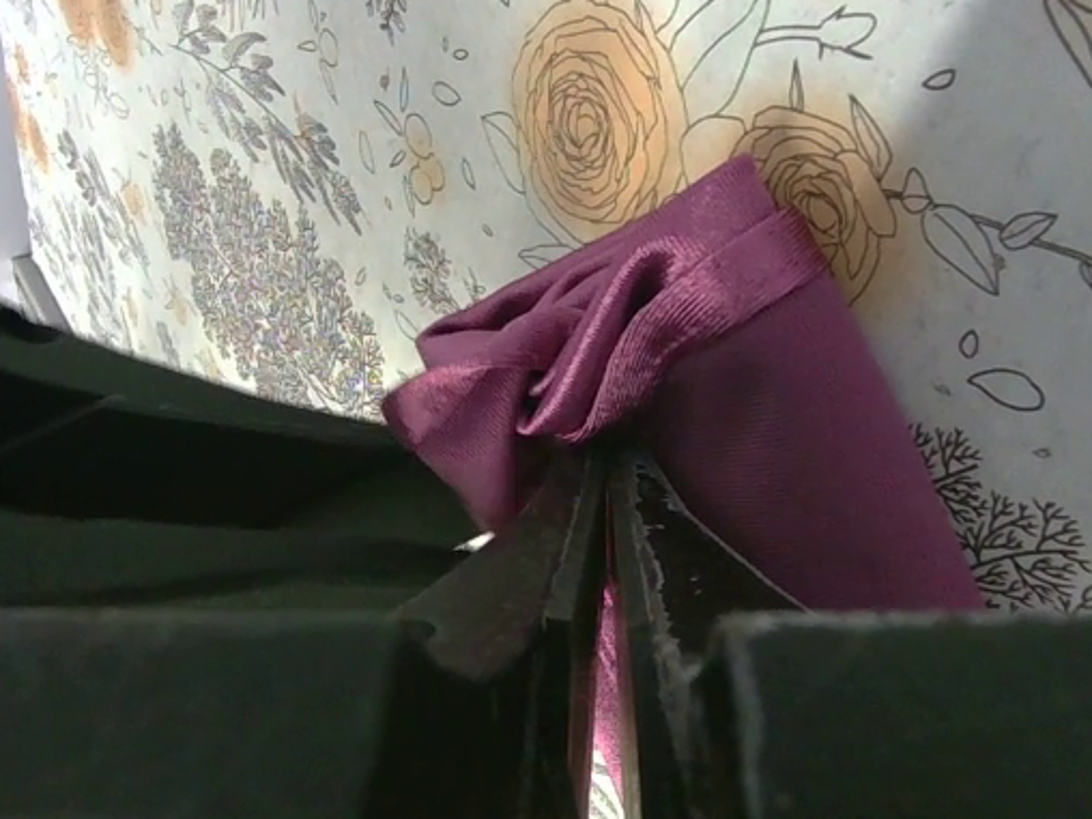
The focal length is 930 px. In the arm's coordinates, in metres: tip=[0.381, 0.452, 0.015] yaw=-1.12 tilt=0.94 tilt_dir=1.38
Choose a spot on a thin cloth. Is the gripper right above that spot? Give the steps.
Thin cloth: at (676, 336)
Where the gripper would land: (607, 455)
Error right in the image ~ 0.022 m
Error up in the image ~ 0.029 m
Image right, in the arm's axes = (cos(yaw), sin(yaw)) = (cos(-1.12), sin(-1.12)) = (0.436, -0.900)
Image up, in the arm's axes = (-sin(yaw), cos(yaw)) = (0.900, 0.436)
Move = error right * image right + error up * image up = 0.022 * (0.436, -0.900) + 0.029 * (0.900, 0.436) = (0.036, -0.007) m
New position = tip + move = (0.381, 0.452) + (0.036, -0.007) = (0.417, 0.445) m
Distance to move = sqrt(0.036**2 + (-0.007)**2) = 0.037 m
Lined up (within 0.02 m)? 0.037 >= 0.02, so no
